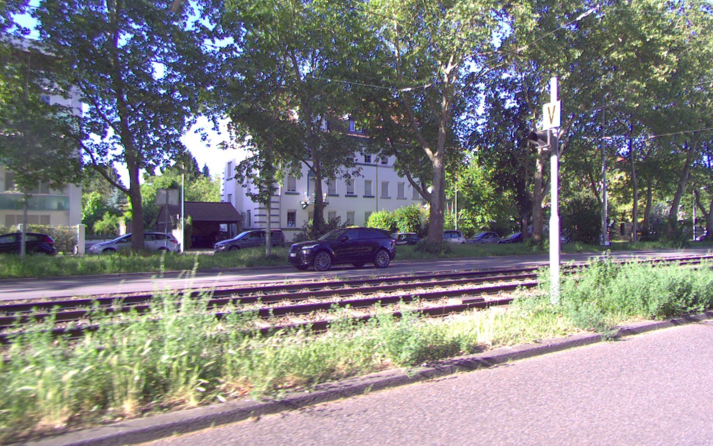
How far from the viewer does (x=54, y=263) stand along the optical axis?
15.7 m

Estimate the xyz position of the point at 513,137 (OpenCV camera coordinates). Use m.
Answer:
(14.61, -7.70, 43.29)

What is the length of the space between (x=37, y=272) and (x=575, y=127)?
4294cm

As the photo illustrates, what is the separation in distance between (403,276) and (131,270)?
991cm

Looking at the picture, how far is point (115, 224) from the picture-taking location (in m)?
61.6

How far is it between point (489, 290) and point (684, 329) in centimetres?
496

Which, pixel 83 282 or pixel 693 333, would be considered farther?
pixel 83 282

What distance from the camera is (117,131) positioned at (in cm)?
2195

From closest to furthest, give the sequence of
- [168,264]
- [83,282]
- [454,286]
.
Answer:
1. [454,286]
2. [83,282]
3. [168,264]

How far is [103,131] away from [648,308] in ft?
75.5

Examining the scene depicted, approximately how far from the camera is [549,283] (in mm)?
6763

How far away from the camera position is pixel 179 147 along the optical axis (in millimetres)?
26988

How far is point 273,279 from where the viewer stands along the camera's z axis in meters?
12.4

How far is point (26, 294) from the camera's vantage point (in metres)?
9.26

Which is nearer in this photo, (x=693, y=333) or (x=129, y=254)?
(x=693, y=333)

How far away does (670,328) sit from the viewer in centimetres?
661

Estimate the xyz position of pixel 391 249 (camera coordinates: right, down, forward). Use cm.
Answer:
(148, 109, 1950)

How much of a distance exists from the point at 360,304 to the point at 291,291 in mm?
1811

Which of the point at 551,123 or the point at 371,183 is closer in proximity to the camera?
the point at 551,123

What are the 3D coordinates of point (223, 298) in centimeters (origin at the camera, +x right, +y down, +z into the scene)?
(-274, 148, 929)

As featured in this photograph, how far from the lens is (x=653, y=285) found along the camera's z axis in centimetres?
741

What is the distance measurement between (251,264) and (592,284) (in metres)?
13.8

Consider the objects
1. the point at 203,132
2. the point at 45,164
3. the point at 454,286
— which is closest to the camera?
the point at 454,286
